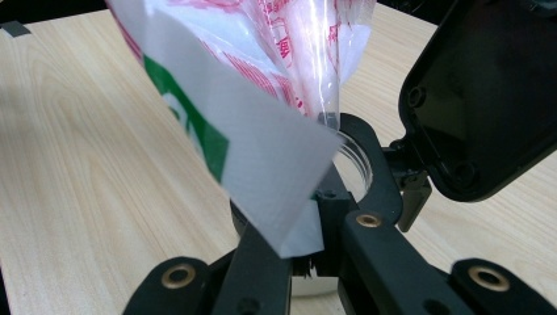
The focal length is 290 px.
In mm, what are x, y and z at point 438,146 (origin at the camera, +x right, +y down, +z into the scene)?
(69, -5, 122)

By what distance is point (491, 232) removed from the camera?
8.14 inches

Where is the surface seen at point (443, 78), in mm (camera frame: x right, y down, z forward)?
(72, -35, 124)

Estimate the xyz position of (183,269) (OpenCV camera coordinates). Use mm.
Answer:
(-20, 24, 61)

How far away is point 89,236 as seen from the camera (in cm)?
18.8

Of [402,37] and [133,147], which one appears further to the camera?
[402,37]

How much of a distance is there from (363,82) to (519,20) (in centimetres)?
24.9

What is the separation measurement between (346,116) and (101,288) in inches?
6.81

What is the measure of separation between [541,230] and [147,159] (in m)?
0.310

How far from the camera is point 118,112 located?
0.904 ft

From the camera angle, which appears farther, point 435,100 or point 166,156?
point 166,156

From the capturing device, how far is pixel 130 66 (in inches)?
13.07

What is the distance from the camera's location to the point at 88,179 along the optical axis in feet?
0.720

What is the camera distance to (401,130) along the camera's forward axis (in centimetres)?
28.0

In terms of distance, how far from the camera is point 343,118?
0.154 metres

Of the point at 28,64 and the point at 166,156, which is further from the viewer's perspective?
the point at 28,64

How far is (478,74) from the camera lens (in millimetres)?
106

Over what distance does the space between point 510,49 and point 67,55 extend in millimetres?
420

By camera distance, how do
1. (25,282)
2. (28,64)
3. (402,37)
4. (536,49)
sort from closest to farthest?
(536,49), (25,282), (28,64), (402,37)

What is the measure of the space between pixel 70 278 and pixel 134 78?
22.1 cm

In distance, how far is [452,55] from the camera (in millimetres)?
120

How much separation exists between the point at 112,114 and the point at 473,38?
0.936 ft

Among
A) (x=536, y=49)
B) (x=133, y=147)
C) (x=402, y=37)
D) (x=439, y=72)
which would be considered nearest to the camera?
(x=536, y=49)
